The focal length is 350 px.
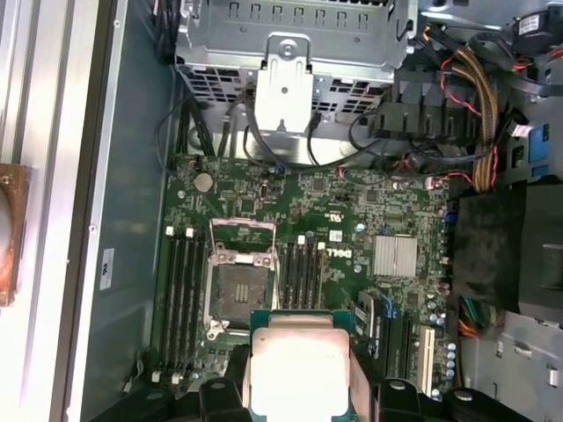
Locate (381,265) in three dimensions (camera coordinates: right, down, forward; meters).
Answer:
(0.106, 0.053, 0.365)

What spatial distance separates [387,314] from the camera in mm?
358

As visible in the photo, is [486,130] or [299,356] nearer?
[299,356]

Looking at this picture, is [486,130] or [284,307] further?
[284,307]

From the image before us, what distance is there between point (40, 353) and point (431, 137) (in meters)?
0.467

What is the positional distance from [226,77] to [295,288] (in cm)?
22.0

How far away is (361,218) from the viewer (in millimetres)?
376

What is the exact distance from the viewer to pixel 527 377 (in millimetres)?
280

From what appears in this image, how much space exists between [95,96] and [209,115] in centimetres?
18.1

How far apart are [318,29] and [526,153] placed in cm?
21.1

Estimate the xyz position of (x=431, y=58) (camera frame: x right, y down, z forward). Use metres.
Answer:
(0.126, -0.131, 0.288)

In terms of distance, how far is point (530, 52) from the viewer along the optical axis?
0.282 m

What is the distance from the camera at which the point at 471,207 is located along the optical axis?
1.081 feet

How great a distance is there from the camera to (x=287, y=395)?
0.492 ft

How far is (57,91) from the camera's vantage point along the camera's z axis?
0.401m

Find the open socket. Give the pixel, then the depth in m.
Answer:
(239, 285), 0.368 m

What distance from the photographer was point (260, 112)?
11.74 inches

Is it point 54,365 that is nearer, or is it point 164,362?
point 54,365

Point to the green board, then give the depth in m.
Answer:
(352, 212), 0.377 m
